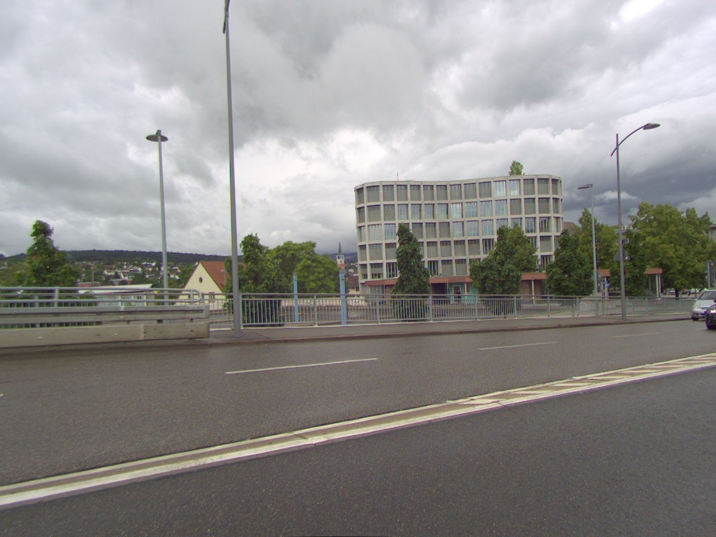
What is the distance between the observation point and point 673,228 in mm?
50816

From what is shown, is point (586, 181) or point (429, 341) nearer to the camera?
point (429, 341)

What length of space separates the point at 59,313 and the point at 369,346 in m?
6.47

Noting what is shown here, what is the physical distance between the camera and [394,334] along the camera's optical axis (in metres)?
13.0

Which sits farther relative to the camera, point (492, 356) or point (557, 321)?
point (557, 321)

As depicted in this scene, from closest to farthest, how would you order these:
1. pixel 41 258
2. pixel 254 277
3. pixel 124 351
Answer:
pixel 124 351
pixel 41 258
pixel 254 277

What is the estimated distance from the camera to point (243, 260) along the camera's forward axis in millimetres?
14414

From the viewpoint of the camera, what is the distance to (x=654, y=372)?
23.1ft

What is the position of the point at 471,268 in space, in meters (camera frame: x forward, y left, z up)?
(20.82, -5.30, 0.01)

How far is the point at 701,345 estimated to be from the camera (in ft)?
34.7

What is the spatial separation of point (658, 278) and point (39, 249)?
192 ft

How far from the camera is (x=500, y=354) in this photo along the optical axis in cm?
909

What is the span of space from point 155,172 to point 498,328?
11.8 metres

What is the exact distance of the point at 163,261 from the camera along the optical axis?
522 inches

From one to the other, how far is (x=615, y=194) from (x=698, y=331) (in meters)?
9.19

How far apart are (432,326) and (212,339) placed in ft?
22.8

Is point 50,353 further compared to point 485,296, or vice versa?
point 485,296

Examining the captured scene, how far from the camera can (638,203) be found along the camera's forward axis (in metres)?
52.3

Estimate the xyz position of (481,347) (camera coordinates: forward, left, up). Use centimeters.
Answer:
(1017, -281, -173)

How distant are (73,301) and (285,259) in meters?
47.9

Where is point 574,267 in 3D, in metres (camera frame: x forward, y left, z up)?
(23.19, -11.18, 0.04)

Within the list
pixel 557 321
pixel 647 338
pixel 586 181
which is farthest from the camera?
pixel 586 181

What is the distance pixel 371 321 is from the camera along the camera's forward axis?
1504 centimetres
